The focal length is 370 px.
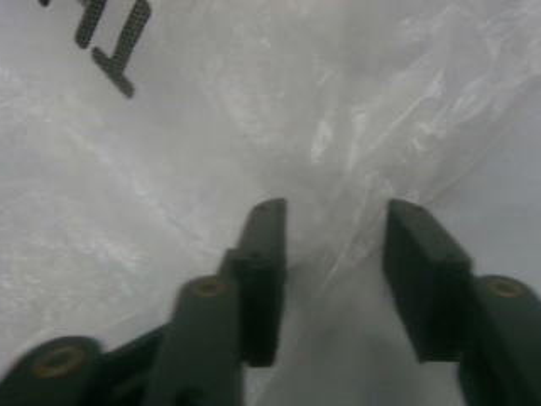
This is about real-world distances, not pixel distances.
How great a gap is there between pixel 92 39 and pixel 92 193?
0.179 feet

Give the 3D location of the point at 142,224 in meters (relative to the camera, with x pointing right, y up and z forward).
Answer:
(-0.038, -0.006, 0.115)

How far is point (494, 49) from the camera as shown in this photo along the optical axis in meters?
0.10

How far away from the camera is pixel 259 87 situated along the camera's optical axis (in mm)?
117

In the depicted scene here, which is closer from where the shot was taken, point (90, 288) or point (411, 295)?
point (411, 295)

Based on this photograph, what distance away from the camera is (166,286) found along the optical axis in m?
0.11

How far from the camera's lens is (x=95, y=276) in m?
0.11

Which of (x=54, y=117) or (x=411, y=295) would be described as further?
(x=54, y=117)

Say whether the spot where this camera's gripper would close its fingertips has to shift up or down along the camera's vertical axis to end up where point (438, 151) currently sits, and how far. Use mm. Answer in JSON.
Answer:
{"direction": "up", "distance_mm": 21}

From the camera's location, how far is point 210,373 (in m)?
0.05

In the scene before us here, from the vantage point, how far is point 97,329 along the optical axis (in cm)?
10.9

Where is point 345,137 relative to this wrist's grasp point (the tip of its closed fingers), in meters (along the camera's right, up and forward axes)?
(0.003, 0.026, -0.004)

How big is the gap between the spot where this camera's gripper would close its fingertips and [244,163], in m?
0.03

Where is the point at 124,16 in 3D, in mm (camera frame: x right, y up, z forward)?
(-50, 64, 131)

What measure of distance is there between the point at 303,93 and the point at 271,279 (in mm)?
65

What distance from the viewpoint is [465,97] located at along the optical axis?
0.10 metres

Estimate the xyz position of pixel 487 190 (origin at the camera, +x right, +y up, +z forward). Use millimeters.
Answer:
(62, 4, 99)

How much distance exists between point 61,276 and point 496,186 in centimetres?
13.3

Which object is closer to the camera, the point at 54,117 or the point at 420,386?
the point at 420,386

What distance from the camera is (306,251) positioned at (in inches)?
4.07

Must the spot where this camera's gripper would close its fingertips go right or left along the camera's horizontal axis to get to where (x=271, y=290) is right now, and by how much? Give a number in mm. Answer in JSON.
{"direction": "left", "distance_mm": 19}

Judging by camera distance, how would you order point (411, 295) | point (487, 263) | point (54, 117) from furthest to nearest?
point (54, 117) → point (487, 263) → point (411, 295)

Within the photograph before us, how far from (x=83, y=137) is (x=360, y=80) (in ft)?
0.30

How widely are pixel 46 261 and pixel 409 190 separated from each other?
0.11 m

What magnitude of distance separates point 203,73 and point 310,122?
4.0cm

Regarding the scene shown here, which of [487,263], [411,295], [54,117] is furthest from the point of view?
[54,117]

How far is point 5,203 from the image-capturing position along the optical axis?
12.5 centimetres
